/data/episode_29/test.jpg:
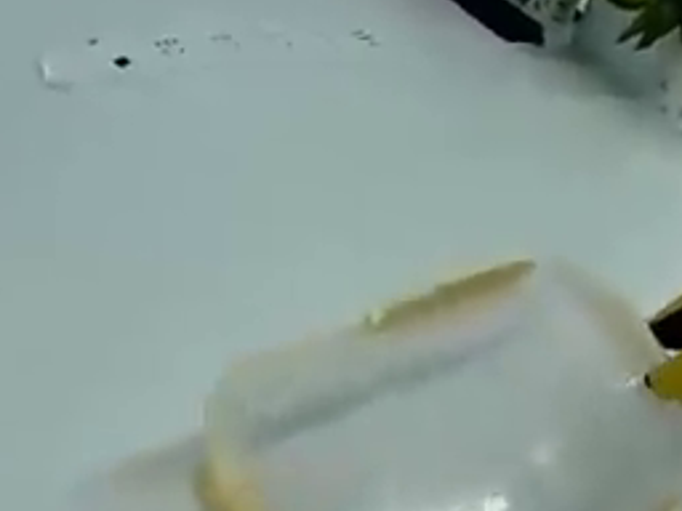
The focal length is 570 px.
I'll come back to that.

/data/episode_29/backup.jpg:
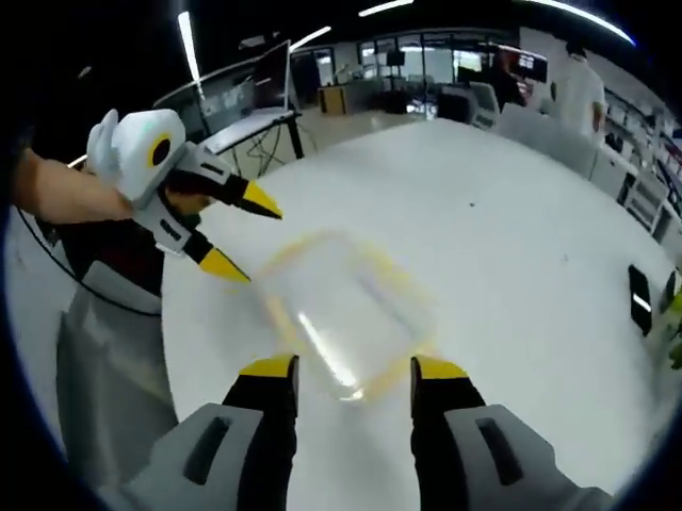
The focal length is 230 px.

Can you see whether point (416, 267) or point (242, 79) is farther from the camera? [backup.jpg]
point (242, 79)
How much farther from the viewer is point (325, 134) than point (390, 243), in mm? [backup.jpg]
2991 millimetres
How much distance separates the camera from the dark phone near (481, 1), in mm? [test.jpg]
611 millimetres
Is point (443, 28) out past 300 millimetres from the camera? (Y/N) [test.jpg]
Y
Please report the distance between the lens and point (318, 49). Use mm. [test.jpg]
415 millimetres
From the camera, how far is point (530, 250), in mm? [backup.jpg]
280 millimetres
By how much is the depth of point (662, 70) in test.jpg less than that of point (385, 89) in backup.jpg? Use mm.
3188 millimetres
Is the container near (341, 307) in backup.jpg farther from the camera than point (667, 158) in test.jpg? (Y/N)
N
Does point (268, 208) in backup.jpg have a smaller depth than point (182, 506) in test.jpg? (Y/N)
N
